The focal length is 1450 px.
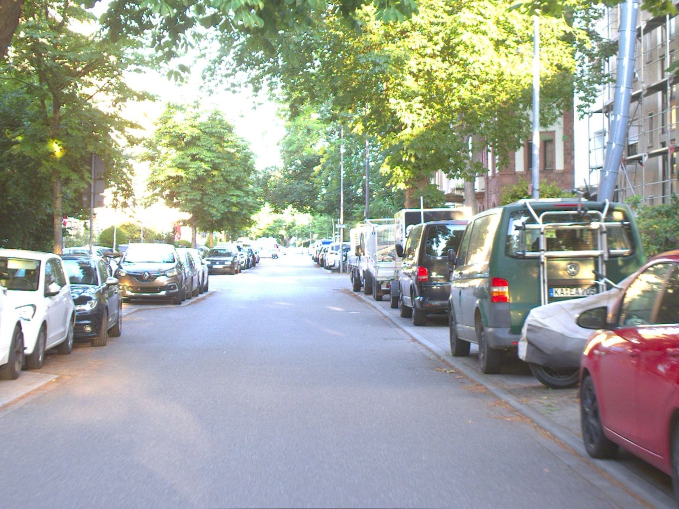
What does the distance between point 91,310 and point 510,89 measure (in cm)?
2253

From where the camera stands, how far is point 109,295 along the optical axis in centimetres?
2229

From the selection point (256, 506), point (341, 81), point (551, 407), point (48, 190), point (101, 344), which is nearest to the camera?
point (256, 506)

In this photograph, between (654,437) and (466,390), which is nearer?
(654,437)

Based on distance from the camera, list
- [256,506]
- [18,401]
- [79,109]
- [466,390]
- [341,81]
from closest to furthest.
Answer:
[256,506], [18,401], [466,390], [79,109], [341,81]

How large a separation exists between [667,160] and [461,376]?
32415mm

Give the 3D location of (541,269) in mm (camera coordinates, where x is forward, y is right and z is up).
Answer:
(16039, 2225, -166)

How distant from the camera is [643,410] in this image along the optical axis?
8.67 meters

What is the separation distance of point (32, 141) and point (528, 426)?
2281 cm

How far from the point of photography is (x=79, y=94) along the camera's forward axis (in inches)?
1259

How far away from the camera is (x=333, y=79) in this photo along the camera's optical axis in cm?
3945

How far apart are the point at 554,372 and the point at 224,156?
64139 millimetres

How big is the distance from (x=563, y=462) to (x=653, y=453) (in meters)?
1.59

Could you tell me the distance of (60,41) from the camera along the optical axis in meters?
30.6

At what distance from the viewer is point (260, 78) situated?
4057 centimetres

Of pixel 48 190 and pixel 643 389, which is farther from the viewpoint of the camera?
pixel 48 190

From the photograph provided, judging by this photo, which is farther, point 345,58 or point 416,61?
point 345,58

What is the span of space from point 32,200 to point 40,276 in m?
20.7

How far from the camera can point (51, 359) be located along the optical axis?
1835cm

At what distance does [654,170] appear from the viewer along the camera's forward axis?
49.4 m

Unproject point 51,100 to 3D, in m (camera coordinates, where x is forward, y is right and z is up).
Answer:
(33.88, -6.73, 3.59)

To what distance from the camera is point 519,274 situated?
16029 millimetres

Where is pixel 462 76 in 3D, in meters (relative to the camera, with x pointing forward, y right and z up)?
(39.05, 3.29, 4.76)
